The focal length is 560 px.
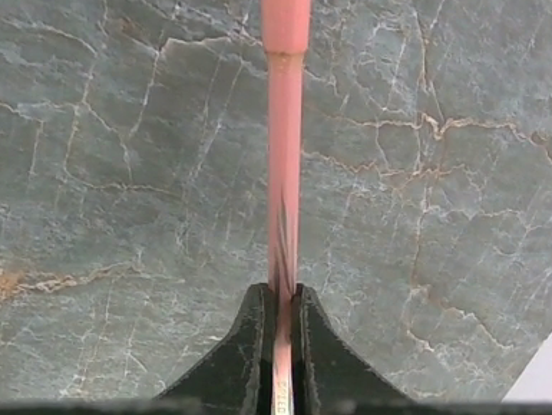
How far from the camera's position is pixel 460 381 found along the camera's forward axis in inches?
10.62

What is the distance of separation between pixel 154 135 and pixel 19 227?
0.040 meters

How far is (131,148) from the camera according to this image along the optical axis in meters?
0.145

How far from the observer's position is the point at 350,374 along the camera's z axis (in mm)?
89

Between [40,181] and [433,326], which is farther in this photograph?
[433,326]

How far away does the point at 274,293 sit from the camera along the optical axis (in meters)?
0.141

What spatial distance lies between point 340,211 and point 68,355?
0.095 metres

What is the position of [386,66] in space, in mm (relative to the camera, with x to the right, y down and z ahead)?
(35, -44, 177)

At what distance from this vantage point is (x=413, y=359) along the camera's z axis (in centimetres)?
24.2

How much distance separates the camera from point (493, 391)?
0.957 ft

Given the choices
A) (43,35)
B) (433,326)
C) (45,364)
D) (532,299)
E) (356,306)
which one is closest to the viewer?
(43,35)

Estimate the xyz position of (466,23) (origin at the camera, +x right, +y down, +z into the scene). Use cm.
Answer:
(6.4, -6.2, 18.8)

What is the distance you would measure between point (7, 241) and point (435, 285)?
0.163 metres

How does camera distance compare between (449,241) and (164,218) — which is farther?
(449,241)

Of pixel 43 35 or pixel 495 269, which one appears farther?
pixel 495 269

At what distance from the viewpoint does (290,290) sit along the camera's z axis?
0.138 m

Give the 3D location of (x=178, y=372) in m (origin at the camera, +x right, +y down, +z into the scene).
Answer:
(-0.031, 0.053, 0.179)

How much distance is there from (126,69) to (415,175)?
0.359 feet

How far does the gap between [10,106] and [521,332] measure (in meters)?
0.257

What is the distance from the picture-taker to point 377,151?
0.188m

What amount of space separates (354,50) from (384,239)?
71mm

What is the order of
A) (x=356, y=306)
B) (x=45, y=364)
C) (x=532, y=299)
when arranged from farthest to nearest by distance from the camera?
(x=532, y=299) → (x=356, y=306) → (x=45, y=364)

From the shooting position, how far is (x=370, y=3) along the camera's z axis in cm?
16.6
